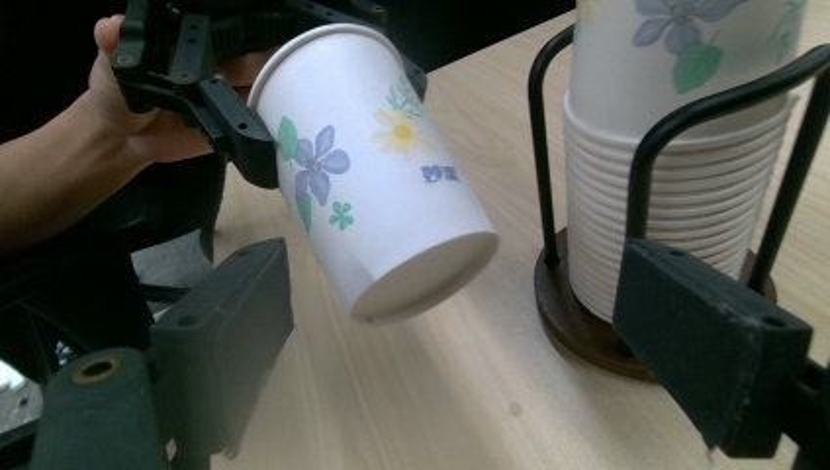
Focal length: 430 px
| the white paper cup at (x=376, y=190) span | 9 centimeters. |
